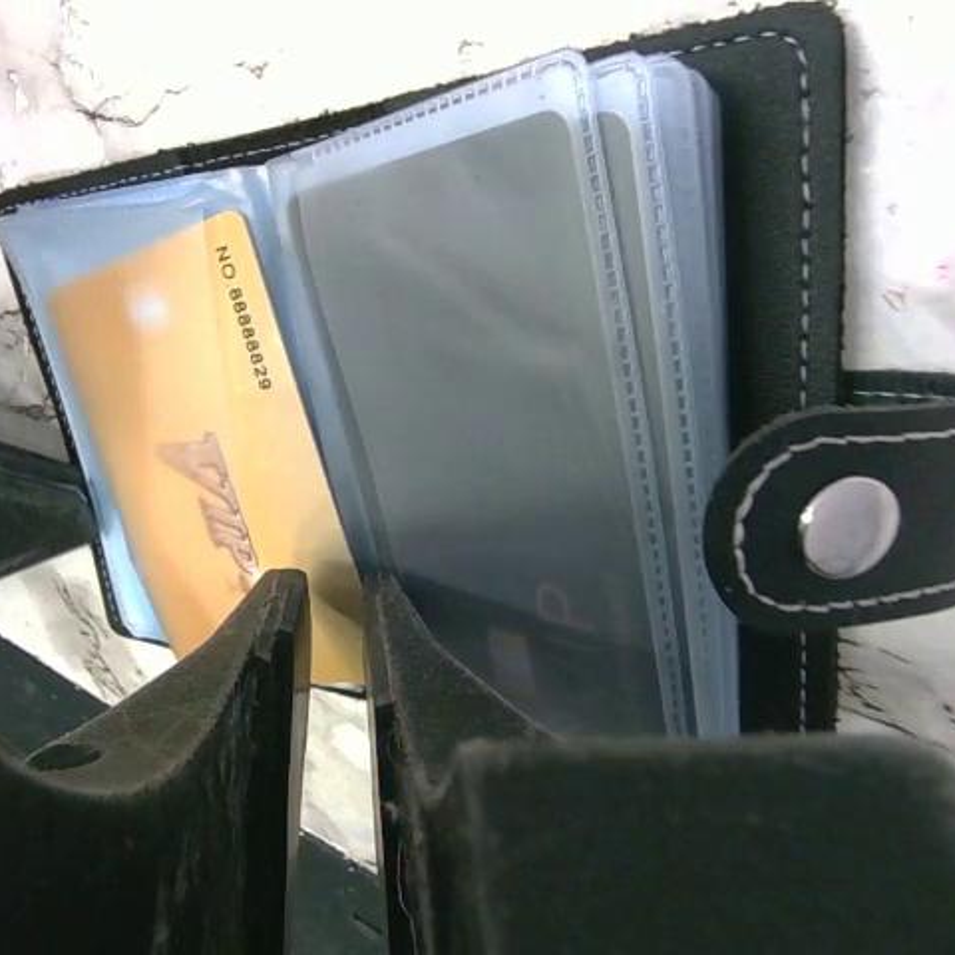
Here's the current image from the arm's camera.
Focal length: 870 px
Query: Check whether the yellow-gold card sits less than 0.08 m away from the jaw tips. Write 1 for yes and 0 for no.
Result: 1
